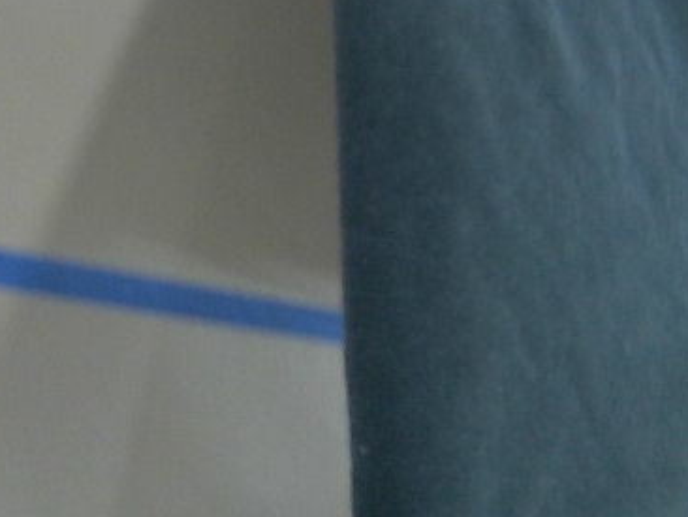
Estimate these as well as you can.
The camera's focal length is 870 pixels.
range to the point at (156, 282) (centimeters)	23
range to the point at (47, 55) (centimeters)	20
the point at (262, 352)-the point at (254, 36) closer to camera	point at (254, 36)
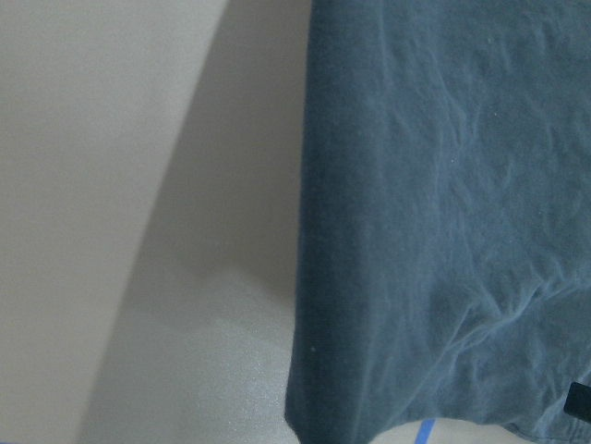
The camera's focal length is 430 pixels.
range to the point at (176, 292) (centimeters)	20
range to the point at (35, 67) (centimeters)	16
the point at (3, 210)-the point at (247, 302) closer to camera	point at (3, 210)
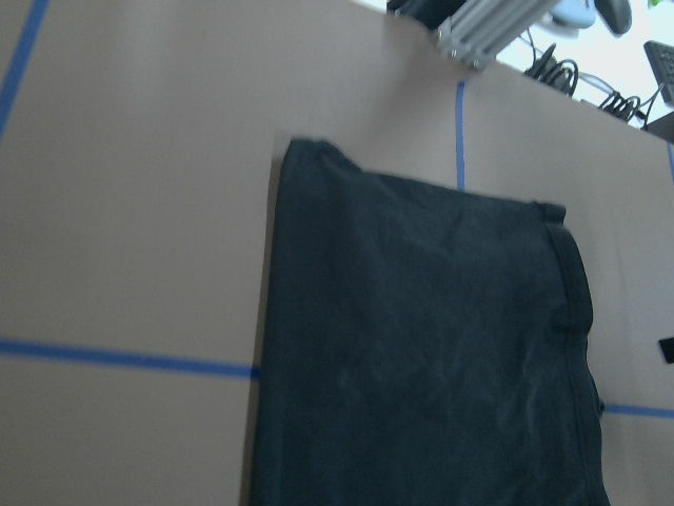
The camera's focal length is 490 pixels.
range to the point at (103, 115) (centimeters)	31
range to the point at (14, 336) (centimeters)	27
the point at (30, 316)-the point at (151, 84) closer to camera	point at (30, 316)
